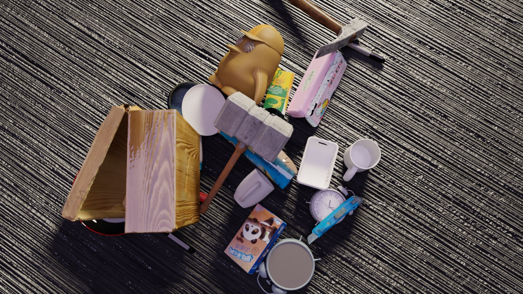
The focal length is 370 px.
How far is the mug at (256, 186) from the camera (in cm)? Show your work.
Edges: (237, 203), (266, 177)
Real size across the line of sight: about 9.7 cm
Size in pixels = sqrt((266 - 237)^2 + (203 - 177)^2) = 39 px
Depth = focal length * real size / size in pixels = 370 * 9.7 / 39 = 92.0 cm
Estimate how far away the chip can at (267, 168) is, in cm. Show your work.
Edges: (219, 131), (283, 189)
Real size across the line of sight: about 22.1 cm
Size in pixels = sqrt((283 - 219)^2 + (189 - 131)^2) = 86 px
Depth = focal length * real size / size in pixels = 370 * 22.1 / 86 = 95.1 cm
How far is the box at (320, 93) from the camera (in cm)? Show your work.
Edges: (339, 51), (306, 120)
Real size across the line of sight: about 20.1 cm
Size in pixels = sqrt((339 - 306)^2 + (120 - 51)^2) = 76 px
Depth = focal length * real size / size in pixels = 370 * 20.1 / 76 = 97.9 cm
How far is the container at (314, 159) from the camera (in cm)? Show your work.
Edges: (325, 139), (311, 187)
Real size across the line of sight: about 12.6 cm
Size in pixels = sqrt((325 - 311)^2 + (187 - 139)^2) = 50 px
Depth = focal length * real size / size in pixels = 370 * 12.6 / 50 = 93.2 cm
